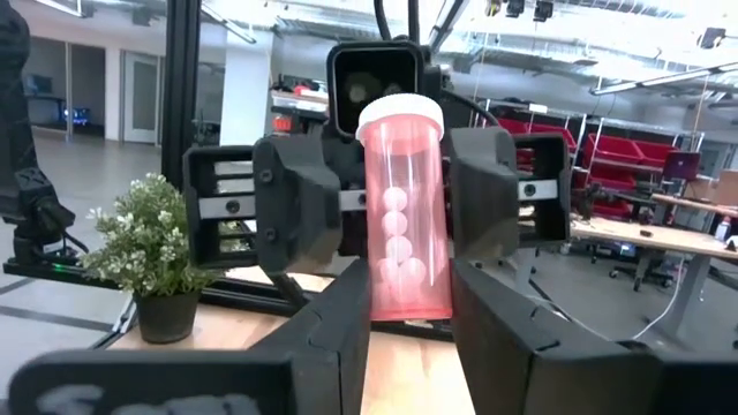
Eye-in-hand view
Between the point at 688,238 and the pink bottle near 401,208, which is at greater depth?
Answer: The point at 688,238 is further.
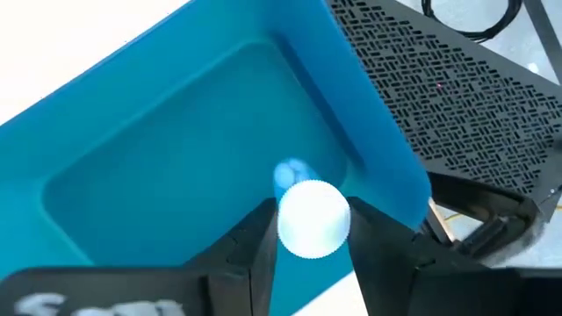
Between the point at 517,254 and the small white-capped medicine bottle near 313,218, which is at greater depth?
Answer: The point at 517,254 is further.
